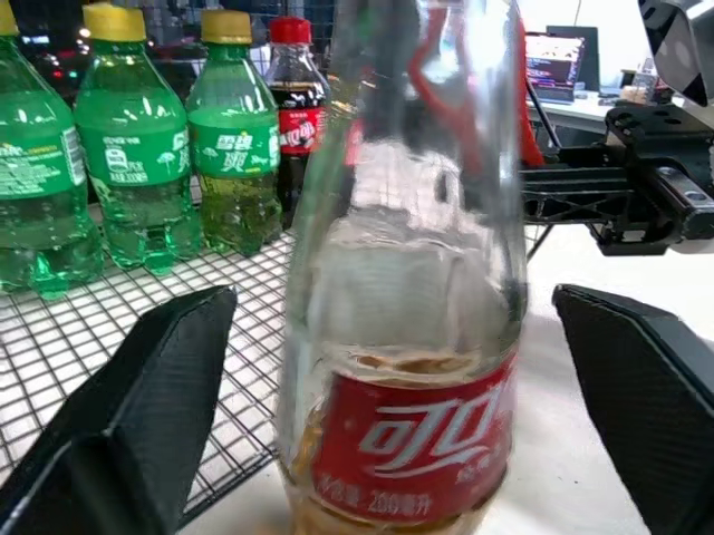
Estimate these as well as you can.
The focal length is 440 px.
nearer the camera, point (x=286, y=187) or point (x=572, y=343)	point (x=572, y=343)
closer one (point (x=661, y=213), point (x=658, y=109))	point (x=661, y=213)
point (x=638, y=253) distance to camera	0.172 meters
